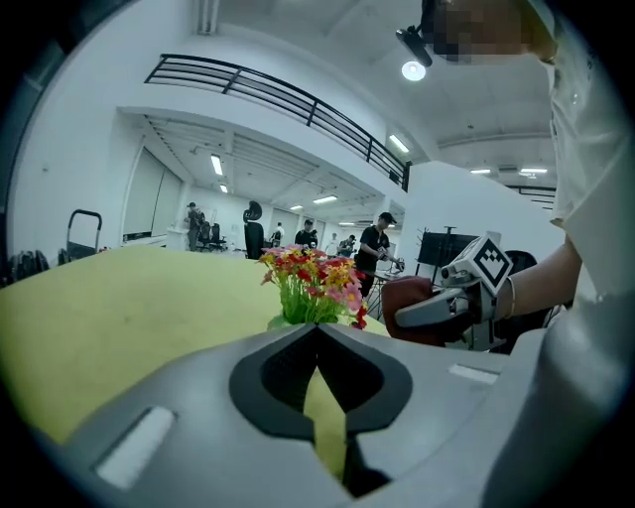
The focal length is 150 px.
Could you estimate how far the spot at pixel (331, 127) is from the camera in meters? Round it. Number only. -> 2.5
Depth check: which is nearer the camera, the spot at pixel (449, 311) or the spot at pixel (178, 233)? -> spot at pixel (449, 311)
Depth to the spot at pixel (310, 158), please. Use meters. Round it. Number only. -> 2.5
